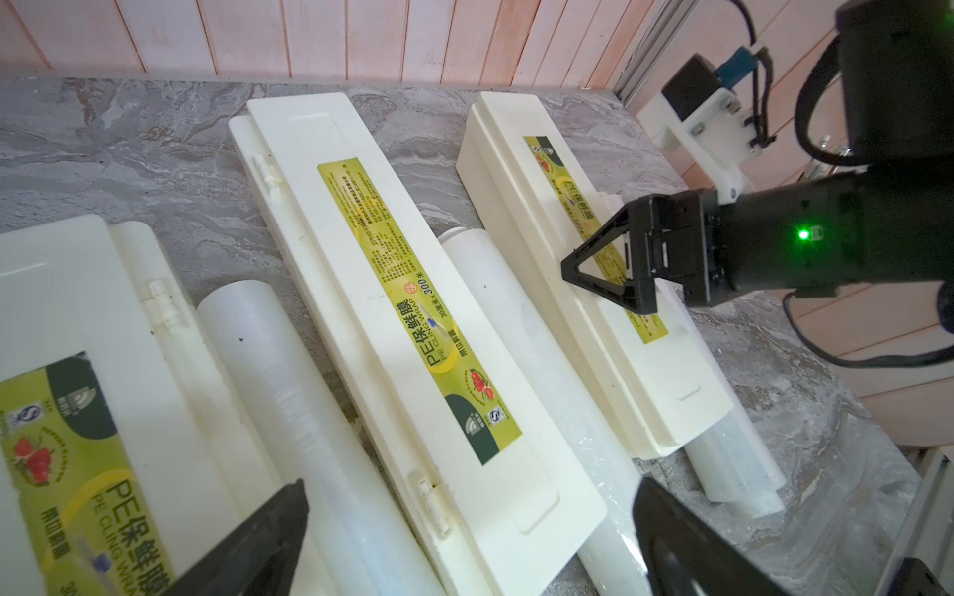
The approach-axis offset between the TCP and the slim plastic wrap roll at (x=359, y=532) is 3.4 cm.
With respect to the gripper tips, the lateral displacement of the slim plastic wrap roll at (x=359, y=532) is 5.2 cm to the left.
In the gripper's camera frame, the direction toward the slim plastic wrap roll at (x=359, y=532) is down.
